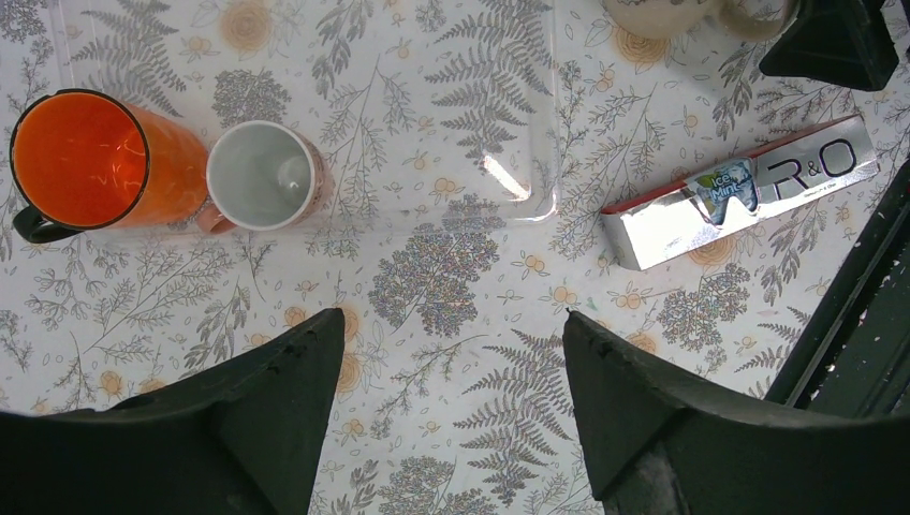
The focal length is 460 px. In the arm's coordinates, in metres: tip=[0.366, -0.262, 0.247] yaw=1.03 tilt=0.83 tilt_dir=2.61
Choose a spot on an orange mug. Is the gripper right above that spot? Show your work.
Orange mug: pixel (105, 160)
Where the gripper would land: (458, 271)
Offset right in the picture ≈ -0.270 m
Offset up in the picture ≈ 0.087 m
Picture right, in the arm's axes = (cos(yaw), sin(yaw)) = (cos(1.03), sin(1.03)) = (0.515, 0.857)
Picture up, in the arm's axes = (-sin(yaw), cos(yaw)) = (-0.857, 0.515)
Move = offset right · picture right + offset up · picture up = -0.270 · (0.515, 0.857) + 0.087 · (-0.857, 0.515) = (-0.214, -0.187) m
Target = tip + move = (0.366, -0.262) + (-0.214, -0.187) = (0.152, -0.449) m
Length of the move = √((-0.214)² + (-0.187)²) = 0.284 m
Lined up (within 0.02 m)? 0.284 ≥ 0.02, so no
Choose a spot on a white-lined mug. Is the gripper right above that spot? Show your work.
White-lined mug: pixel (266, 177)
Where the gripper would land: (458, 271)
Offset right in the picture ≈ -0.153 m
Offset up in the picture ≈ 0.076 m
Picture right, in the arm's axes = (cos(yaw), sin(yaw)) = (cos(1.03), sin(1.03)) = (0.515, 0.857)
Picture up, in the arm's axes = (-sin(yaw), cos(yaw)) = (-0.857, 0.515)
Move = offset right · picture right + offset up · picture up = -0.153 · (0.515, 0.857) + 0.076 · (-0.857, 0.515) = (-0.144, -0.092) m
Target = tip + move = (0.366, -0.262) + (-0.144, -0.092) = (0.222, -0.354) m
Length of the move = √((-0.144)² + (-0.092)²) = 0.171 m
Lined up (within 0.02 m)? 0.171 ≥ 0.02, so no
